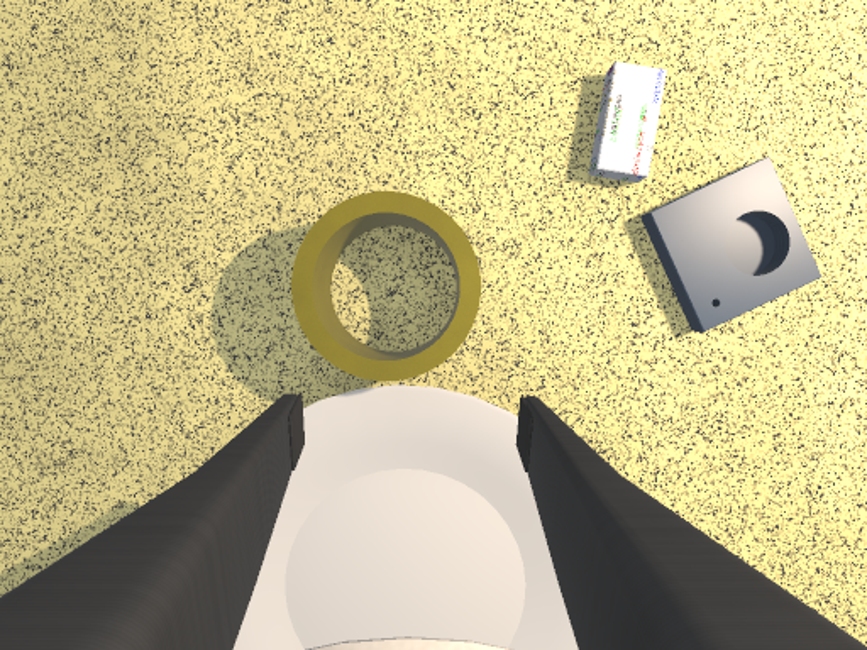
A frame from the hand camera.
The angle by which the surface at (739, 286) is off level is 0 degrees.
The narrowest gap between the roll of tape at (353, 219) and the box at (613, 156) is 0.09 m.
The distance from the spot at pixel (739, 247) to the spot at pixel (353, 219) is 0.23 m.
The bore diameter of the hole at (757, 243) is 0.04 m.
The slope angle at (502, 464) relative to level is 21 degrees.
